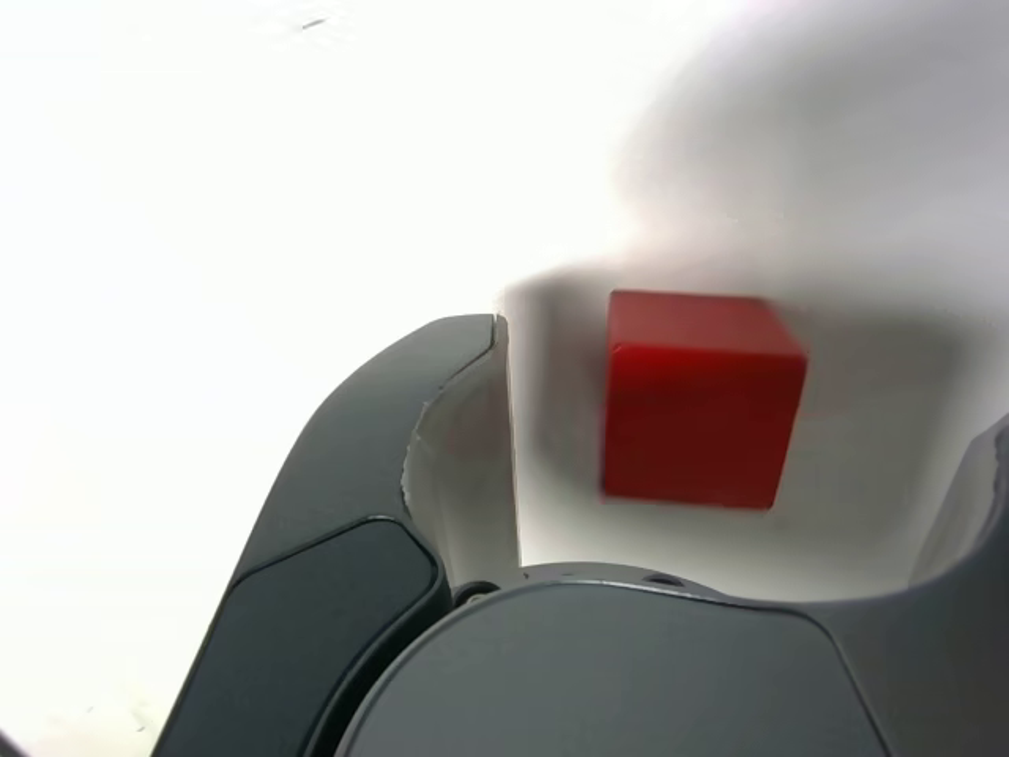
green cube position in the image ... Not found.
the yellow cube_width (mm) ... No yellow cube in this image.
the red cube distance to camera (mm) ... 126
